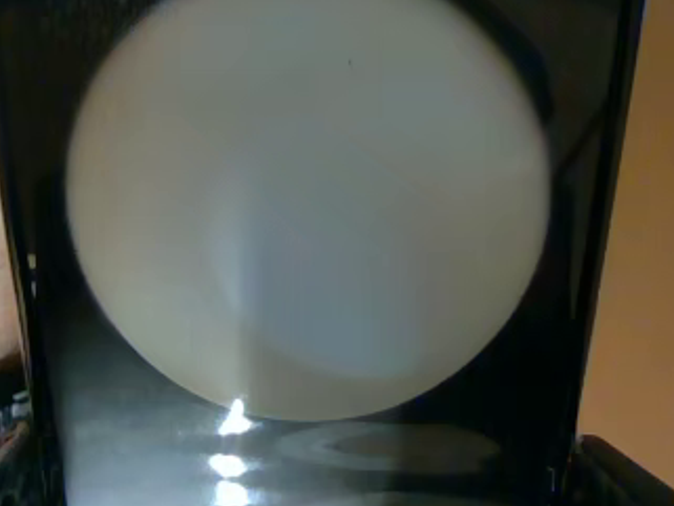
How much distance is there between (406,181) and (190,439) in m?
0.047

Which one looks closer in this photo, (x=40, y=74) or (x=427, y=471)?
(x=40, y=74)

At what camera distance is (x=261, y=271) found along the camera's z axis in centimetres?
8.7

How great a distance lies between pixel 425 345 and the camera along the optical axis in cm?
9.2

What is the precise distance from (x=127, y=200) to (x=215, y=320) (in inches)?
0.75

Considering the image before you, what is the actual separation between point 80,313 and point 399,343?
42 millimetres

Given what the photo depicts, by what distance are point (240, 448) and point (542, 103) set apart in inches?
2.40

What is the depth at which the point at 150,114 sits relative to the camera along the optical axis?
0.260 ft

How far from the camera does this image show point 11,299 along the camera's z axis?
0.367 m

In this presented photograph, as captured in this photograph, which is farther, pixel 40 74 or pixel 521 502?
pixel 521 502

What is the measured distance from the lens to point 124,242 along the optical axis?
84 millimetres

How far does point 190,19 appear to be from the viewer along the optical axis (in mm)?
76

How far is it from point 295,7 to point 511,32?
2.5cm

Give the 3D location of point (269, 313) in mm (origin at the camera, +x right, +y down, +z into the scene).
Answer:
(-9, 8, 89)

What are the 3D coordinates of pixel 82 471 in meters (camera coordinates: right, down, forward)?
(-0.036, 0.031, 0.096)

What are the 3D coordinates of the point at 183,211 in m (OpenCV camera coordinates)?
(-0.019, -0.005, 0.084)

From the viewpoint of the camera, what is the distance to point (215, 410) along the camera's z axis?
0.094 m

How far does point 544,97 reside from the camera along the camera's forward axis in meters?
0.081

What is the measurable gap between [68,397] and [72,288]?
16 mm

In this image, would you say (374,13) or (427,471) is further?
(427,471)

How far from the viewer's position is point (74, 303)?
0.087 meters
